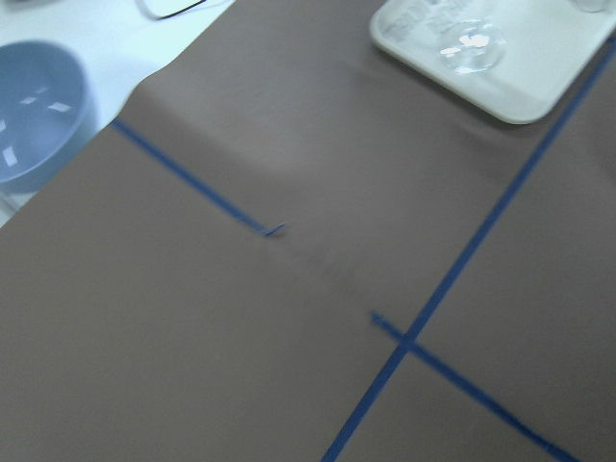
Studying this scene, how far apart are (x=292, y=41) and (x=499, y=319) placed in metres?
0.357

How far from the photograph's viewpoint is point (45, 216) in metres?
0.428

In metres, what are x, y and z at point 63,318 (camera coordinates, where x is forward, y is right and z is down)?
(0.387, -0.212, 0.073)

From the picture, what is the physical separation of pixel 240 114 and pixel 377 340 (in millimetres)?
264

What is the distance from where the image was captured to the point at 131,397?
359 millimetres

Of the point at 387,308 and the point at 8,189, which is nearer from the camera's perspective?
the point at 387,308

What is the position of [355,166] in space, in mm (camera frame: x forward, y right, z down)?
(433, 46, -64)

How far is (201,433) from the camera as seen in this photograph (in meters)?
0.347

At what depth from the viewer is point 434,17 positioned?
49.2 centimetres

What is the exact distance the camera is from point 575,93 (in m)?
0.451

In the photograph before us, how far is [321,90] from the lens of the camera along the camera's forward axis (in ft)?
1.538

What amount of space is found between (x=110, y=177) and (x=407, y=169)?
11.46 inches

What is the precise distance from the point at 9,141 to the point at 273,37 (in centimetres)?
31.2

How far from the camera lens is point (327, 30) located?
1.650 feet

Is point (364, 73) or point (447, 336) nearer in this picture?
point (447, 336)

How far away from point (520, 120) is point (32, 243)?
47.9cm

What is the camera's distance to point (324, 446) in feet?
1.114

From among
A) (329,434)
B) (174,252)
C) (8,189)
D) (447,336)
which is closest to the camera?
(329,434)

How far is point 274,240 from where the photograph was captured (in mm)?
406

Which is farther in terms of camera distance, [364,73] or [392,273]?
[364,73]

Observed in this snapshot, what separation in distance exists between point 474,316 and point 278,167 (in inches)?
8.78

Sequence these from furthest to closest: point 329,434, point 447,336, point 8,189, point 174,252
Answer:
point 8,189
point 174,252
point 447,336
point 329,434

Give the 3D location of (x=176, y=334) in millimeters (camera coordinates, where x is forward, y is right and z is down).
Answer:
(377, -111, 85)
